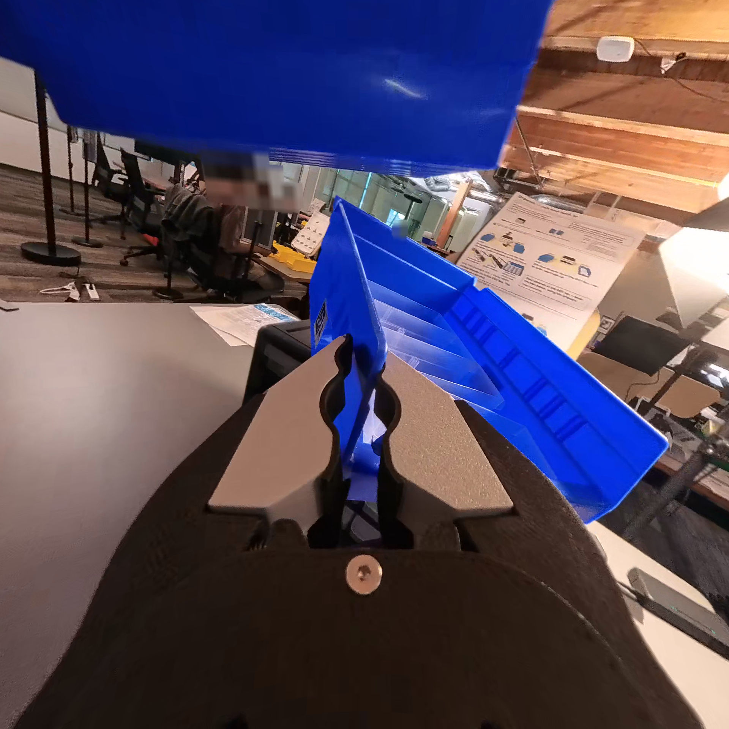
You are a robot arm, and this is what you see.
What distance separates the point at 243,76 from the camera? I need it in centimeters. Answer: 18.7 cm
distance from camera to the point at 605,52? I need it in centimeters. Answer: 246.4 cm
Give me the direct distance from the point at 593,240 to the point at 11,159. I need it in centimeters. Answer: 769.9 cm
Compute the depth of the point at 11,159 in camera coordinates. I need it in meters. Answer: 4.684 m
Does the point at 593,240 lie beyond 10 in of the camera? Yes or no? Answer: yes
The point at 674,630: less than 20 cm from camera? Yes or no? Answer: no
